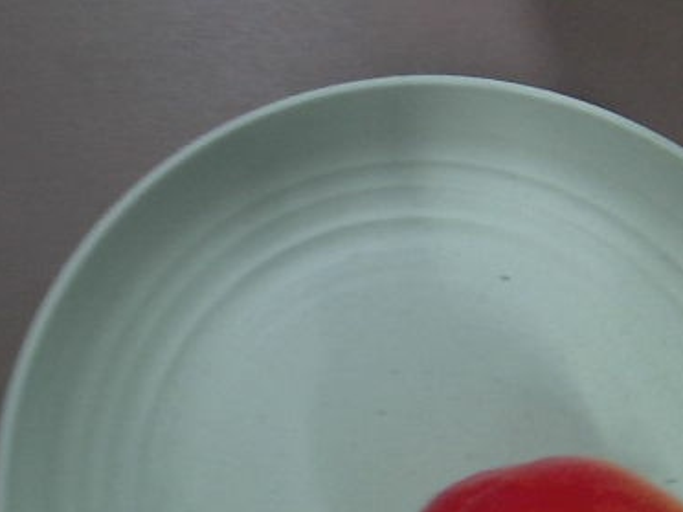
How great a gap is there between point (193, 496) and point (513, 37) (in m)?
0.164

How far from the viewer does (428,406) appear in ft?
0.777

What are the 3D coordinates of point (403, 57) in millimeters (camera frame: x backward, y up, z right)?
(-261, 59, 18)

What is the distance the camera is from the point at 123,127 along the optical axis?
250 millimetres

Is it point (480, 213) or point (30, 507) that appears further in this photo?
point (480, 213)

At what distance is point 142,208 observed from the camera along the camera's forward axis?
0.729 ft

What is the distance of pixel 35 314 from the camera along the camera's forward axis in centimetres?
23.7

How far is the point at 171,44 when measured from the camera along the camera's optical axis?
0.840ft

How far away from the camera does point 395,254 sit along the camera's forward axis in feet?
0.799

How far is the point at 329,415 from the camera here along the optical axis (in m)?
0.234

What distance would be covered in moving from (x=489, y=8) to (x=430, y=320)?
97mm

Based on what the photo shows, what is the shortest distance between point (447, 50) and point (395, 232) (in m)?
0.060

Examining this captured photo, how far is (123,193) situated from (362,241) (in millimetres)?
71

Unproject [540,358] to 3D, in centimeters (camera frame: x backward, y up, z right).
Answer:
(-24.2, -2.9, 5.5)

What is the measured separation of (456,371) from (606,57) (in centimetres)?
10.6

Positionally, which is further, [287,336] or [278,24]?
[278,24]

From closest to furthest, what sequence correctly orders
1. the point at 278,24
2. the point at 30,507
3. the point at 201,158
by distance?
the point at 30,507 < the point at 201,158 < the point at 278,24

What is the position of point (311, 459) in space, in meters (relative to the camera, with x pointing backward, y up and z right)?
(-0.231, -0.056, -0.008)

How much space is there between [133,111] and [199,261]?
5.4 cm

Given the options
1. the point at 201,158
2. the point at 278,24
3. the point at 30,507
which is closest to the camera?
the point at 30,507

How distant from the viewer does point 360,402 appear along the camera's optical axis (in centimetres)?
23.5

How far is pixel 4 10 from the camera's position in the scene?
254mm
